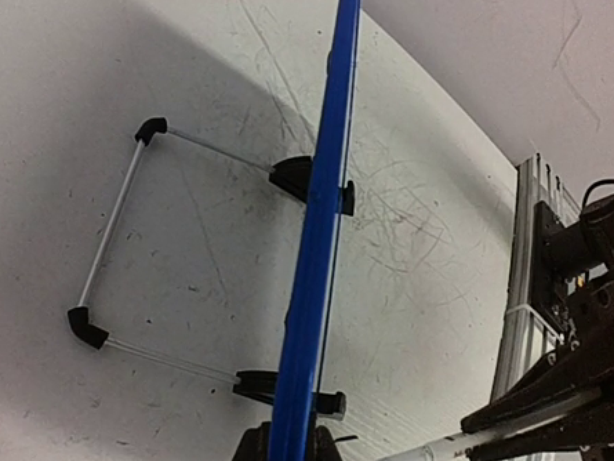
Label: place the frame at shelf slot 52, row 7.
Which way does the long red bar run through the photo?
The long bar is blue, not red, and it runs from the top to the bottom of the photo.

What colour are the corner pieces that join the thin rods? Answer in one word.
Black

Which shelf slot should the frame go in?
The frame should go in shelf slot 52.

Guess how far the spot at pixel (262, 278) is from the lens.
12.3 in.

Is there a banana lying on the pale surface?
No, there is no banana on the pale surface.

